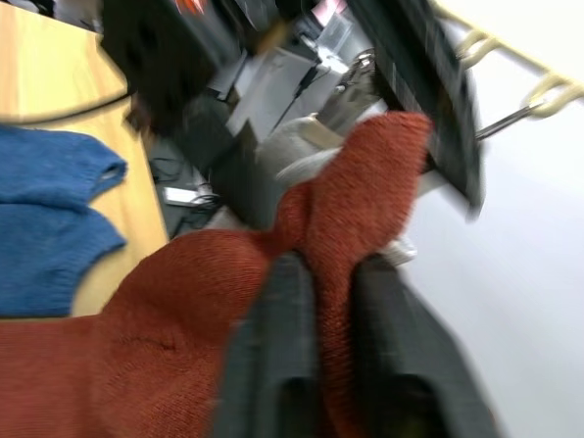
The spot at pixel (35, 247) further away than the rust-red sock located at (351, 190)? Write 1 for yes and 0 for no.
1

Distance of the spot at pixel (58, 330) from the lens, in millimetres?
229 millimetres

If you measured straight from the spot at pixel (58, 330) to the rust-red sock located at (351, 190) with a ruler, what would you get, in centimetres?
22.6 centimetres

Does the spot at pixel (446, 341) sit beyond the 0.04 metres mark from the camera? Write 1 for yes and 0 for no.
1

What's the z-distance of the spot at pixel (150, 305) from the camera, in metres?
0.126 metres

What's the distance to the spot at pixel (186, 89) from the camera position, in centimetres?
11.9 centimetres

